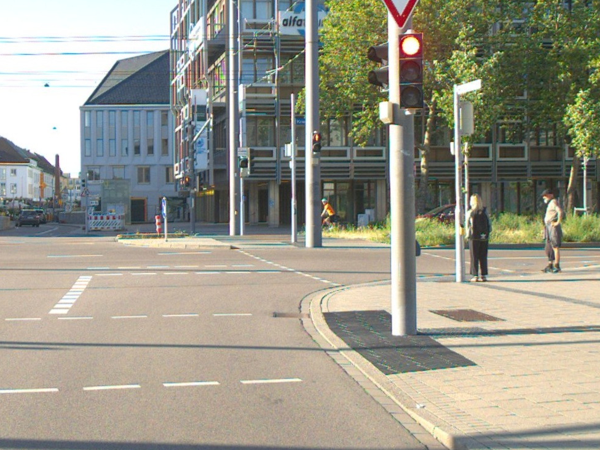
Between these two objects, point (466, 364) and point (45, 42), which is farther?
point (45, 42)

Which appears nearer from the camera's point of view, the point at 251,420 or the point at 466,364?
the point at 251,420

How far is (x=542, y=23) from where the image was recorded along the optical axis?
65.8 m

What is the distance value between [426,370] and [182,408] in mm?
2600

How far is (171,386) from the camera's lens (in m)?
8.22

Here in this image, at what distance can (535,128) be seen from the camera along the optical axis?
66.6 m

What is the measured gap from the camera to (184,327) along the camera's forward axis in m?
11.9

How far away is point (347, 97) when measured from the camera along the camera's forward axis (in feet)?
194

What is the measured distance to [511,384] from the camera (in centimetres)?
837

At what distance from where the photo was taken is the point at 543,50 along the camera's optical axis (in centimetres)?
6219

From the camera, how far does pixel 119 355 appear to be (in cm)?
975

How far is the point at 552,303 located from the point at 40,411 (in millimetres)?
9110

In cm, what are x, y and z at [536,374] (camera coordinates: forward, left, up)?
(880, -201, -121)

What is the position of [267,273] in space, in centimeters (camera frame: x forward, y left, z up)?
(2049, 68, -96)

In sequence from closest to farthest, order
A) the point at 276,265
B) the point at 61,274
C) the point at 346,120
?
the point at 61,274 < the point at 276,265 < the point at 346,120

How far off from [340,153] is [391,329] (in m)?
56.5

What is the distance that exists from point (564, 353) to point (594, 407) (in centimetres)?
229

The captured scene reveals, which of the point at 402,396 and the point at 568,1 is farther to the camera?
the point at 568,1

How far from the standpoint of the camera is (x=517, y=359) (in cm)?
963

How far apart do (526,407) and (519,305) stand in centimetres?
708

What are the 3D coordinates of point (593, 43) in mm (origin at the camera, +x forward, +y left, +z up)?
(57432, -16330, 9705)

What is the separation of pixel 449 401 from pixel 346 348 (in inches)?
109

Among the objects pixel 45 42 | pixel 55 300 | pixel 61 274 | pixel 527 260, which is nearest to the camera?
pixel 55 300
